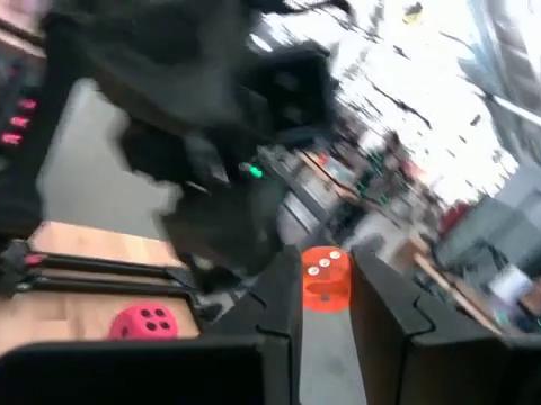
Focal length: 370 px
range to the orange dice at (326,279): 0.10 m
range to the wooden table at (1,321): 0.53 m
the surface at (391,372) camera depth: 0.07 m
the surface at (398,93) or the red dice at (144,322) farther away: the surface at (398,93)
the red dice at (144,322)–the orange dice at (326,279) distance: 0.54 m
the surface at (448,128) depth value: 4.18 m
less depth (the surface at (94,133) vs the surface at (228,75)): the surface at (228,75)
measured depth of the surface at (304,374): 2.29 m
